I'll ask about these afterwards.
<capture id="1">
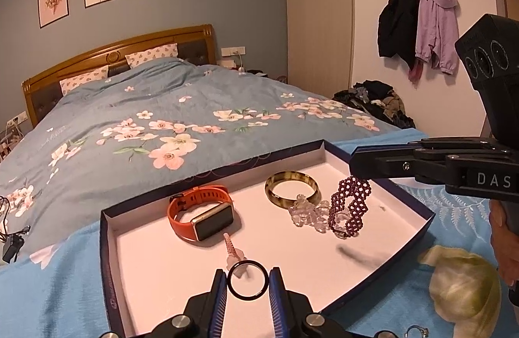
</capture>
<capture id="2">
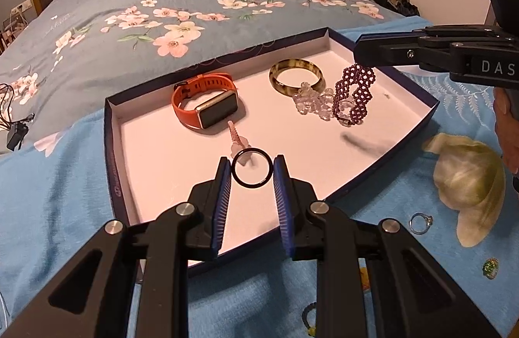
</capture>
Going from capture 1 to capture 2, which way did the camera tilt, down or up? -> down
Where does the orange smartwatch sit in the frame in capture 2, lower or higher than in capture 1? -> higher
